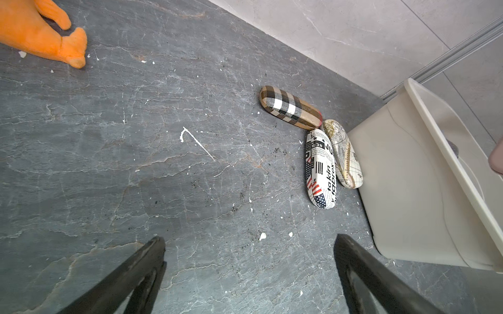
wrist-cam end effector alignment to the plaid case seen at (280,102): 6 cm right / 1 cm up.
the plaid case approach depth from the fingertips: 29 cm.
